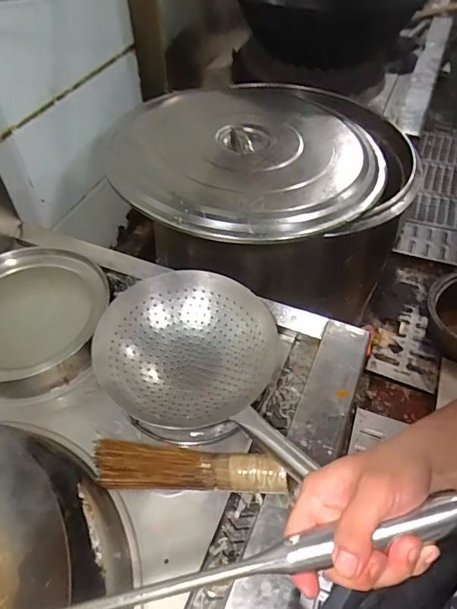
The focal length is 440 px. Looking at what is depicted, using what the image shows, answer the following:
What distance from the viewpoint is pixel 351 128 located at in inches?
41.63

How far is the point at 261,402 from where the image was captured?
0.75 m

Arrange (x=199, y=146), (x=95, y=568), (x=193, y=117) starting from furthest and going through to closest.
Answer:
1. (x=193, y=117)
2. (x=199, y=146)
3. (x=95, y=568)

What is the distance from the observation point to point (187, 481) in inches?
24.06

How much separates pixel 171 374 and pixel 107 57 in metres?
1.00

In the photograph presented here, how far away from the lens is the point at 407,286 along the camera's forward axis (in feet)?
6.33

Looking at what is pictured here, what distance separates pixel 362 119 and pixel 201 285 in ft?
2.09

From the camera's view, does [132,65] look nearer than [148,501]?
No

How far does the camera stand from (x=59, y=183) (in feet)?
4.06

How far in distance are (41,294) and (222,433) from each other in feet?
1.44

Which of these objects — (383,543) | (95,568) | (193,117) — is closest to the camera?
(383,543)

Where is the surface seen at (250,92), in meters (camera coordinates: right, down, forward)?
(0.058, -0.573, 1.181)

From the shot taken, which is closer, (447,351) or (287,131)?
(287,131)

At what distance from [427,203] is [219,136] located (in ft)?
5.88

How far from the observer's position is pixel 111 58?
129.0cm

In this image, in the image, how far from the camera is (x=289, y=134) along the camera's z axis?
100.6 centimetres

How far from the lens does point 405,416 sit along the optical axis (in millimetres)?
1585

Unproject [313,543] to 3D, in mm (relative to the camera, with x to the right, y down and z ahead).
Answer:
(59, 165, 302)

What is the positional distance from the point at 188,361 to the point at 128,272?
25.7 cm

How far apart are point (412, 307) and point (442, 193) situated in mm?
943

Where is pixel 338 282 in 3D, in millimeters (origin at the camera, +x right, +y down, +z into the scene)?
(255, -50, 1016)

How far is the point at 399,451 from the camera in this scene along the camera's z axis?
328 mm

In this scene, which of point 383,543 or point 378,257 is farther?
point 378,257
